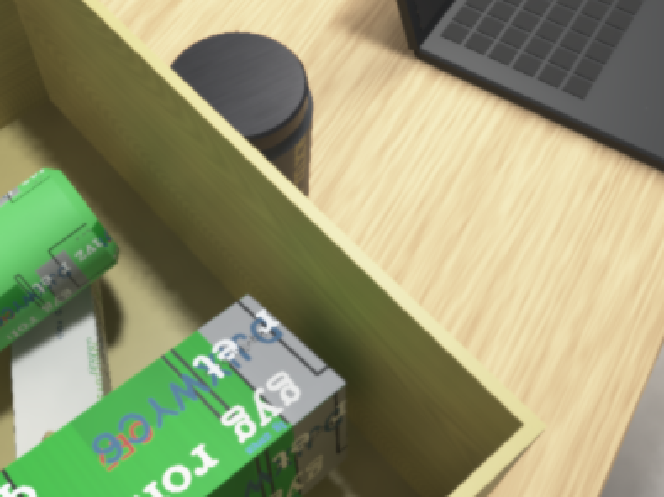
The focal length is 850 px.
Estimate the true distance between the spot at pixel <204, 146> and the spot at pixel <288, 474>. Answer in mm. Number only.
160
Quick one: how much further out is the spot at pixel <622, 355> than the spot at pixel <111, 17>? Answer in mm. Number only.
111
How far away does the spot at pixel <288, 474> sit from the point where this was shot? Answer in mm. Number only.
400
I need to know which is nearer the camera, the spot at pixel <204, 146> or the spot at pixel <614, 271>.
spot at pixel <204, 146>
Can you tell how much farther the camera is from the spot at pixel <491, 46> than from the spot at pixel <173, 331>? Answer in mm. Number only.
117
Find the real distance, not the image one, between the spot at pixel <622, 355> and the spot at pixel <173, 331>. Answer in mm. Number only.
268
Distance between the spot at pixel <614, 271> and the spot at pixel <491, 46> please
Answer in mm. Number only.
188
